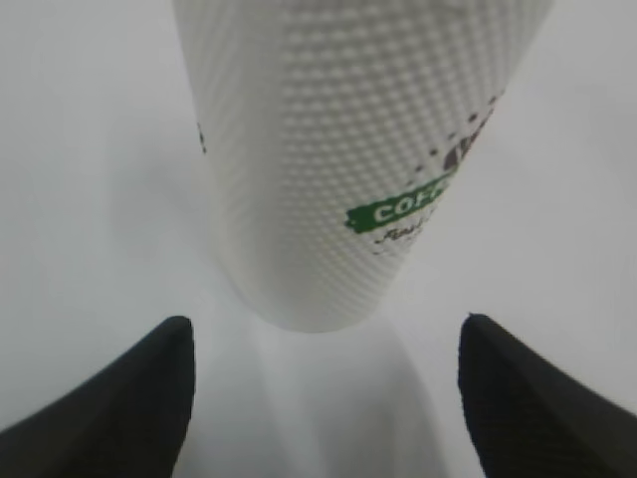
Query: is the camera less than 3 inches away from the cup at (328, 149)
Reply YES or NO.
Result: NO.
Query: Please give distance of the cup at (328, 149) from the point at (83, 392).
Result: 2.4 inches.
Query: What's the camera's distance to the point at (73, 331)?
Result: 5.7 inches.
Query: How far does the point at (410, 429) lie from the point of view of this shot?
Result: 5.4 inches.
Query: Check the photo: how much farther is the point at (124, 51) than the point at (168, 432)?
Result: 6.3 inches.
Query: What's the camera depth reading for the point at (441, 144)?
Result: 3.9 inches.
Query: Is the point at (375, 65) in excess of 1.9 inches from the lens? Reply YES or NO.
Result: YES.
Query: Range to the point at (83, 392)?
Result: 3.2 inches.
